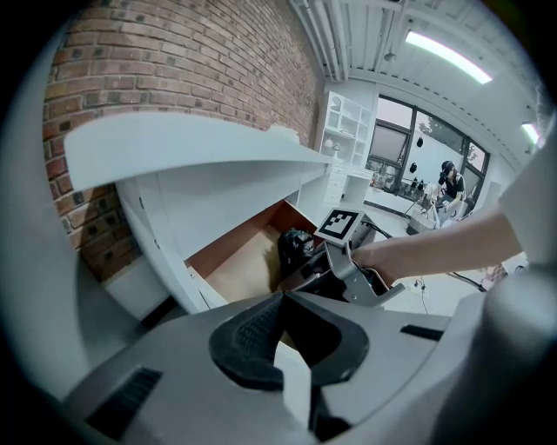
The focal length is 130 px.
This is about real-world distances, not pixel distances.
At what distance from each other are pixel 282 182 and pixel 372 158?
129.65 inches

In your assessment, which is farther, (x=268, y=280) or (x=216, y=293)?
(x=268, y=280)

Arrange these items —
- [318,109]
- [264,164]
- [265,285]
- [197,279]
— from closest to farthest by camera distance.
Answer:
1. [197,279]
2. [264,164]
3. [265,285]
4. [318,109]

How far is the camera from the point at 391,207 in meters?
2.465

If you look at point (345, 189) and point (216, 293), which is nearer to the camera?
point (216, 293)

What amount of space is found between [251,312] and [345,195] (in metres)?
3.063

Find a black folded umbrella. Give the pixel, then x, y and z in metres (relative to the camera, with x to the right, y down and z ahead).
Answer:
(296, 246), at (0.037, 0.050, 0.288)

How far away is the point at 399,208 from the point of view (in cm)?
237.5

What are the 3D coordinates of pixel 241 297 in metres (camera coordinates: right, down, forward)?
(-0.071, 0.137, 0.220)

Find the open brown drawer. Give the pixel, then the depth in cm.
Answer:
(237, 262), 26.9 cm

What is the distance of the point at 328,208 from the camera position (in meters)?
2.043

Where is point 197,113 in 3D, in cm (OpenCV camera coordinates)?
(-37.7, -51.3, 44.0)

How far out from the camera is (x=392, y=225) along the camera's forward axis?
1.827 meters

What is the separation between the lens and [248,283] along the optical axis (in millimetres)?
246

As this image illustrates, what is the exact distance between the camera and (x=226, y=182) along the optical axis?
0.114 meters

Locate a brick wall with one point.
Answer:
(175, 61)

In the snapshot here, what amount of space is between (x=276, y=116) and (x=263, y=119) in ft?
0.741

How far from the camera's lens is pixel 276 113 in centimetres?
96.8

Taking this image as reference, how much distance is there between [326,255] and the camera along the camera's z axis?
194mm

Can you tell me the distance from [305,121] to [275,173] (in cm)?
206.2
